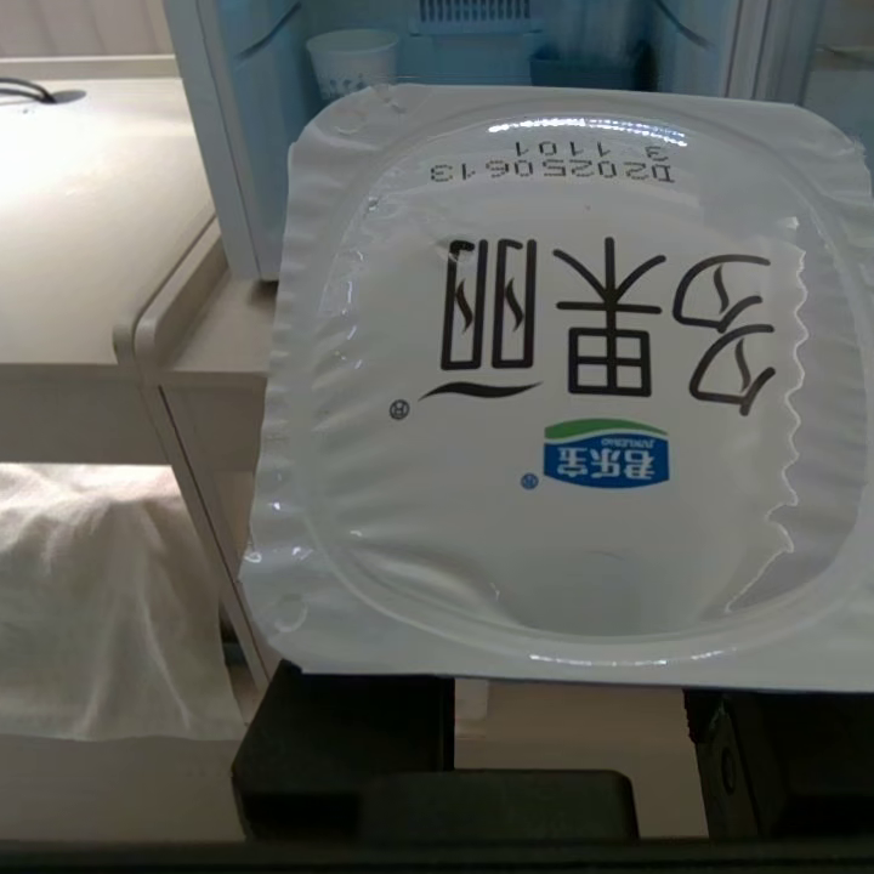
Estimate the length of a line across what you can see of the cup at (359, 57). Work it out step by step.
Real span ≈ 6.6 cm
Edges: (315, 70), (395, 47)
Span in pixels = √((395 - 315)² + (70 - 47)²) = 83 px
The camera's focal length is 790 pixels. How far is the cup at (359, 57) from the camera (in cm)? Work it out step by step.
Depth = focal length × real span / span in pixels = 790 × 6.6 / 83 = 62.8 cm
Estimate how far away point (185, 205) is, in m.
0.748
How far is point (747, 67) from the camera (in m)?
0.439
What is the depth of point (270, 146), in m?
0.576
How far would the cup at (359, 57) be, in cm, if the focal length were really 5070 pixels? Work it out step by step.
Depth = focal length × real span / span in pixels = 5070 × 6.6 / 83 = 403.2 cm
